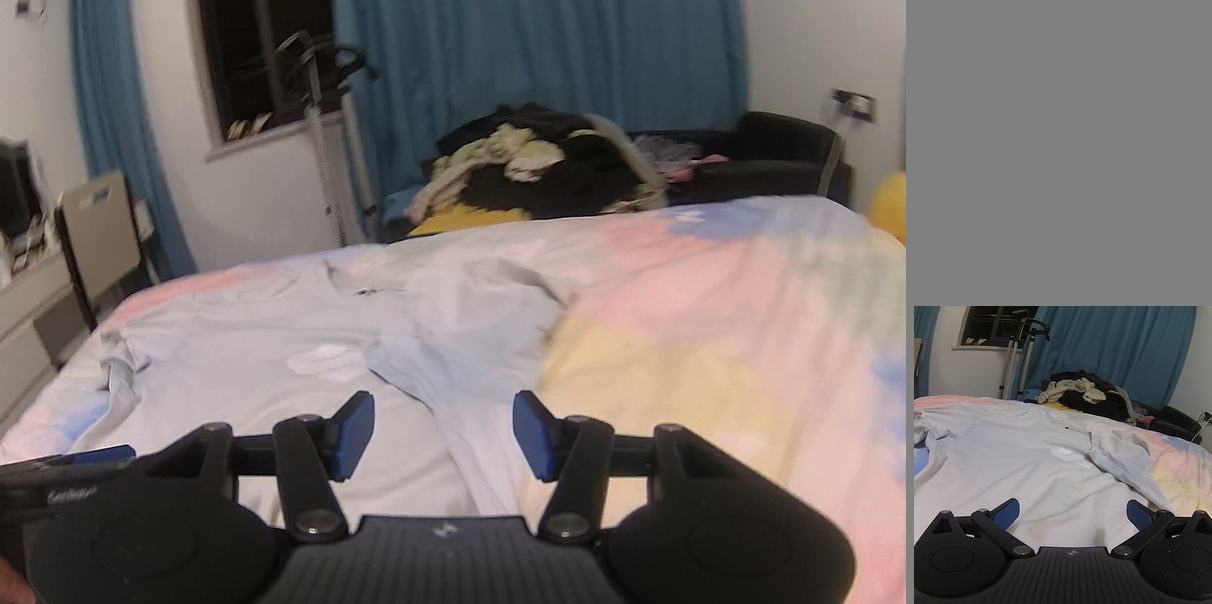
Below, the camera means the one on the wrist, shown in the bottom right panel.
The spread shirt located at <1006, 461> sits 29 centimetres from the camera.
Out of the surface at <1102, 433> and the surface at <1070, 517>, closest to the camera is the surface at <1070, 517>.
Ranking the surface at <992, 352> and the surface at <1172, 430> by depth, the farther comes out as the surface at <992, 352>.
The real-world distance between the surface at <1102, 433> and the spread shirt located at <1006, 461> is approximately 33 centimetres.
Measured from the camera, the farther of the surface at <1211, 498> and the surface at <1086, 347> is the surface at <1086, 347>.
